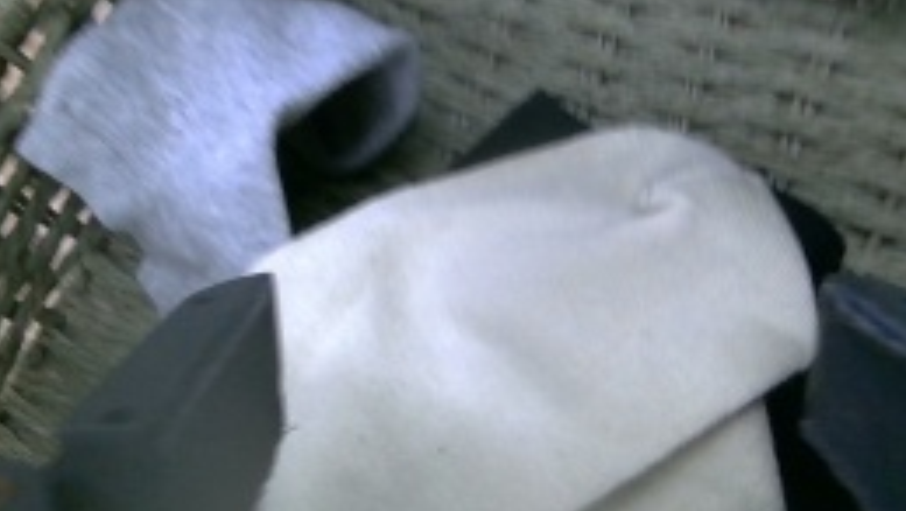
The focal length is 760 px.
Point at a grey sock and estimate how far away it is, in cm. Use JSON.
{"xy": [204, 117], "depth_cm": 16.9}
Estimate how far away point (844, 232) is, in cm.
17.5
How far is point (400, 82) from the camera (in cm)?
19.1
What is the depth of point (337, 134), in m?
0.202
